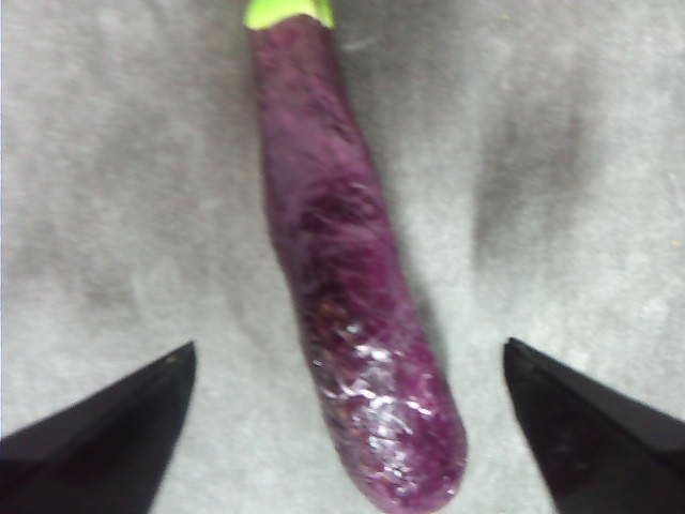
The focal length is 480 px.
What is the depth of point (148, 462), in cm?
7.3
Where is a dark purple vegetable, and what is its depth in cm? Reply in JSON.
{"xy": [393, 422], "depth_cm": 12.8}
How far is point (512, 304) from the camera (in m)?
0.17
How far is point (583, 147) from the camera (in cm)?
16.5
